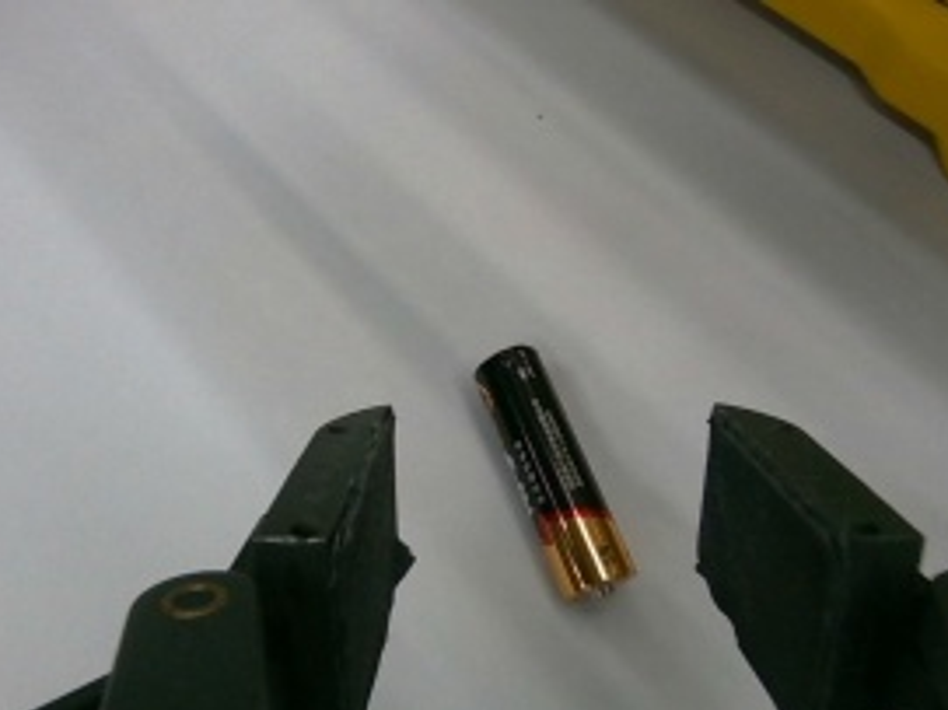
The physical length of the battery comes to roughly 51 mm.
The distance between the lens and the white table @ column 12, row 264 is 177 mm.
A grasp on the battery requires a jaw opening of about 13 mm.
